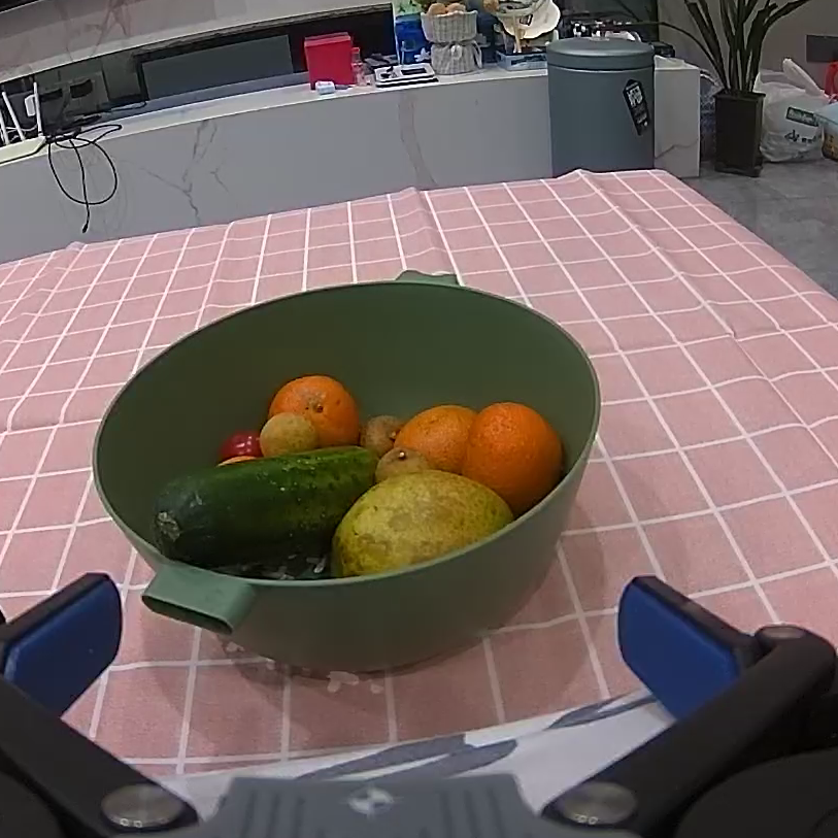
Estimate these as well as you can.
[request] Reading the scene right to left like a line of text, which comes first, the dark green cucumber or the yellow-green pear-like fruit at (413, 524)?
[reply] the yellow-green pear-like fruit
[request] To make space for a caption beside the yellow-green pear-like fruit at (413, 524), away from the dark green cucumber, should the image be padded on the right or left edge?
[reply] right
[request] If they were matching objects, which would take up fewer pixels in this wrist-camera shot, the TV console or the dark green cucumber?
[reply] the TV console
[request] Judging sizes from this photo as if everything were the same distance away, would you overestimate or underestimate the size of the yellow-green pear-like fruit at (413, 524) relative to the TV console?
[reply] overestimate
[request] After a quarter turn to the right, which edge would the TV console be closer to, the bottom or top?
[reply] top
